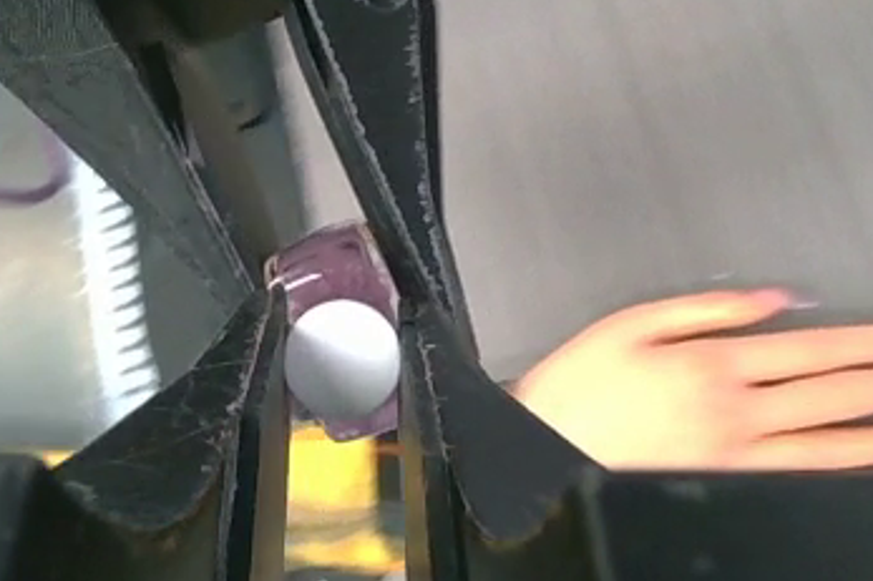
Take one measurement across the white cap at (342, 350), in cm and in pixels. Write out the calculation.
Real size ~ 1.6 cm
Edge pixels: (342, 300), (342, 421)
Size in pixels = 421 - 300 = 121 px
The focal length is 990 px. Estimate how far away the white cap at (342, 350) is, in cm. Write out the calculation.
Distance from the camera = focal length * real size / size in pixels = 990 * 1.6 / 121 = 13.1 cm
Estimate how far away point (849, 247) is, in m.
0.395
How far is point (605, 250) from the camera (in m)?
0.430
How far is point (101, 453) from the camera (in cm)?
8.3
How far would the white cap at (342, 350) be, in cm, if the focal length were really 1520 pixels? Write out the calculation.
Distance from the camera = focal length * real size / size in pixels = 1520 * 1.6 / 121 = 20.1 cm
